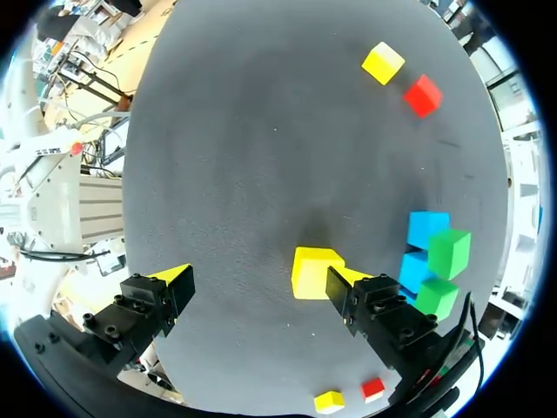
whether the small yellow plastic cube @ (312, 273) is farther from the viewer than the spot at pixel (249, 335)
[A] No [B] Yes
A
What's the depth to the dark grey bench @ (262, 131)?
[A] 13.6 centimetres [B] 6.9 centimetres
A
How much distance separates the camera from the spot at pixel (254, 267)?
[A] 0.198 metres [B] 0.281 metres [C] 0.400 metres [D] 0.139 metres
D
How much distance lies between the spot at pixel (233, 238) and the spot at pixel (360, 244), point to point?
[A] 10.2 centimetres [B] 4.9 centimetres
A
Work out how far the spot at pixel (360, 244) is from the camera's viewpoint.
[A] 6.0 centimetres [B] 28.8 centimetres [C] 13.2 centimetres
C
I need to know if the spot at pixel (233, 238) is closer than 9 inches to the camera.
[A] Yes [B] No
A
